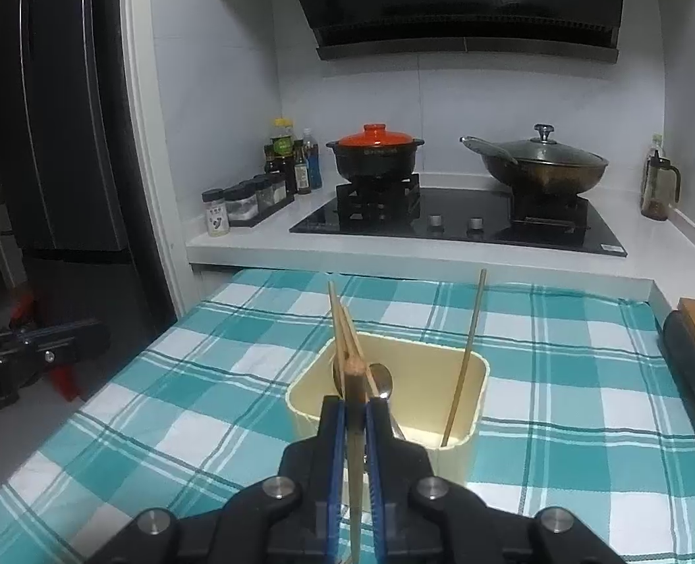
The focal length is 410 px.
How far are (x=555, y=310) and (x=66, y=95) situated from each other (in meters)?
1.251

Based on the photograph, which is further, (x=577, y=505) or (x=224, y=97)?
(x=224, y=97)

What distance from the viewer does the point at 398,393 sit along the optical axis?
0.423 metres

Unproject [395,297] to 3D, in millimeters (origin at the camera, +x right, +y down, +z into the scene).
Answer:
(85, 28, 718)

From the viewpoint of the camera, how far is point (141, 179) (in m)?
0.811

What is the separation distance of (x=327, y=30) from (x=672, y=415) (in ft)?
3.989

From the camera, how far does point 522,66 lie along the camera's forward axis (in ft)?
3.226

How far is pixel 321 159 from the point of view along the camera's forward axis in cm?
132.9

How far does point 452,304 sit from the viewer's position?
68.0cm

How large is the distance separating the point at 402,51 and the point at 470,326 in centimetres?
85.6

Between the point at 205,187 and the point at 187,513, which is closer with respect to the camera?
the point at 187,513

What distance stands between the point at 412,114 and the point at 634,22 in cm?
79.1

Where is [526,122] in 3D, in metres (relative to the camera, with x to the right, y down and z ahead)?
(0.528, -0.480, 1.057)

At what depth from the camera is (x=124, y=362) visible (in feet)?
3.923

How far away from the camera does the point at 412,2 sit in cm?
87.5

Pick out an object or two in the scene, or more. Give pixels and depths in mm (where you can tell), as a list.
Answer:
- metal spoon (382,378)
- dark fridge (49,108): 855 mm

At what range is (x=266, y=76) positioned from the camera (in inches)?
46.53

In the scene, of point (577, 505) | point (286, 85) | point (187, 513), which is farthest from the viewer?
point (286, 85)
